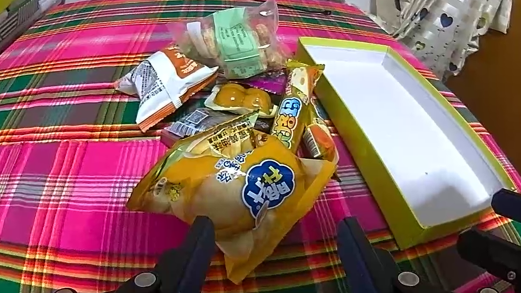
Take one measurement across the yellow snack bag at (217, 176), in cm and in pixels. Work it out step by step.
Real size ~ 8.7 cm
Endpoints: (175, 147), (290, 228)
Size in pixels = sqrt((290 - 175)**2 + (228 - 147)**2) = 141 px
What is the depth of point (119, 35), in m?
0.37
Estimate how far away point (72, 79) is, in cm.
28.3
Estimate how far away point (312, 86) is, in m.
0.25
